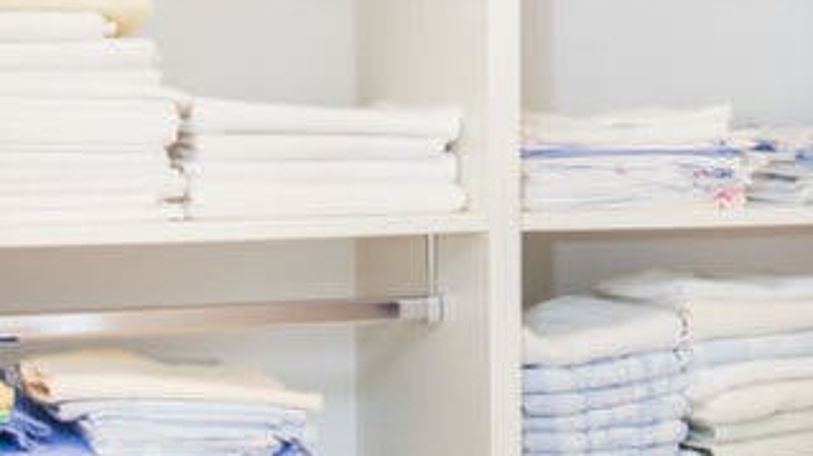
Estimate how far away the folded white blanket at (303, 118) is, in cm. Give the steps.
Endpoints: (181, 115), (461, 127)
Physical size ≈ 26.5 cm
Size in the image = sqrt((461 - 181)^2 + (127 - 115)^2) = 280 px
Focal length ≈ 1830 px
Distance = focal length * physical size / size in the image = 1830 * 26.5 / 280 = 173.2 cm
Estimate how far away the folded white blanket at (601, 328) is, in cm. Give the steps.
Endpoints: (522, 332), (682, 332)
Physical size ≈ 16.4 cm
Size in the image = 682 - 522 = 160 px
Distance = focal length * physical size / size in the image = 1830 * 16.4 / 160 = 187.6 cm
